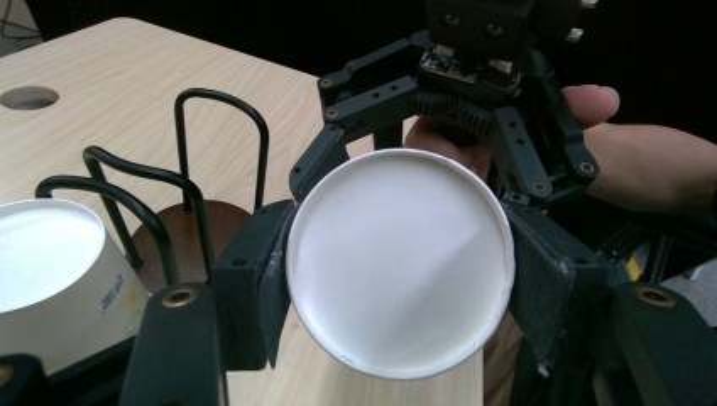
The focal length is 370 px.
1. From this vantage point, how far off is the paper cup at (401, 266)?
Approx. 3.4 inches.
2. How wide is the paper cup at (401, 266) from the gripper's point of view?
Approx. 2.0 inches.
